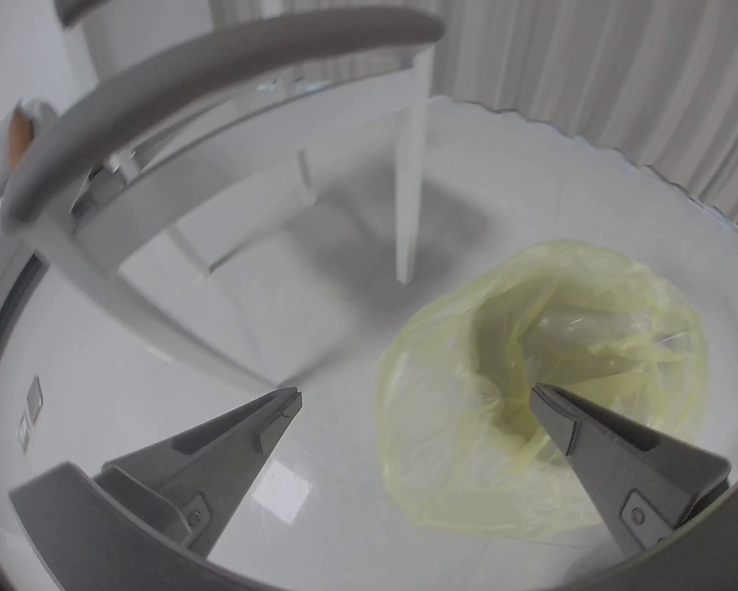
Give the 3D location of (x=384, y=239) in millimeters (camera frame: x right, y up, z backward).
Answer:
(36, 136, -606)

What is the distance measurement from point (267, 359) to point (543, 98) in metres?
1.48

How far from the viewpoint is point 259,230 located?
0.67 m

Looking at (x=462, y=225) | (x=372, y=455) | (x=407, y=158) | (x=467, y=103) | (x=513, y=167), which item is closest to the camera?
(x=407, y=158)

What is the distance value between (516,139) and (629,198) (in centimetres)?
54.7

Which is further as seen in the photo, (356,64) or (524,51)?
(356,64)

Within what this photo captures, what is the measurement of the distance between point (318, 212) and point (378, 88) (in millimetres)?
519

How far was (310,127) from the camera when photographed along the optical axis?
0.17 metres

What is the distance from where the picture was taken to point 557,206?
24.49 inches

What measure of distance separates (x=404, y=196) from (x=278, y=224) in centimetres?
45.5

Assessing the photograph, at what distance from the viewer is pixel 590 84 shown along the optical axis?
591mm

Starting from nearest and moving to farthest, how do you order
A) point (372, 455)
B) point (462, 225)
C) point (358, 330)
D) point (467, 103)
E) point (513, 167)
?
point (372, 455)
point (358, 330)
point (462, 225)
point (513, 167)
point (467, 103)

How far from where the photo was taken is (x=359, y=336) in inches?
19.12

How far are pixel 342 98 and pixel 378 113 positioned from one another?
48 mm

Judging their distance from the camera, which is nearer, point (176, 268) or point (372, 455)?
point (372, 455)

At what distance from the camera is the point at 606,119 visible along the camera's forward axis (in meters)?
0.66

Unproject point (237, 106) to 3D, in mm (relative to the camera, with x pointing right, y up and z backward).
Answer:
(-952, 1238, -1354)

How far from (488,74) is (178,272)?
148.7cm

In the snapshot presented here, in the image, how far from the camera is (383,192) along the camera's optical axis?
0.70 metres

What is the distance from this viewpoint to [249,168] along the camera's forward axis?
0.17 m

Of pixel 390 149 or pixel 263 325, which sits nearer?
pixel 263 325

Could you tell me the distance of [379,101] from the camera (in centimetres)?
19.5

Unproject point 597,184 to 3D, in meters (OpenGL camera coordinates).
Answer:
(0.874, 0.414, -0.671)
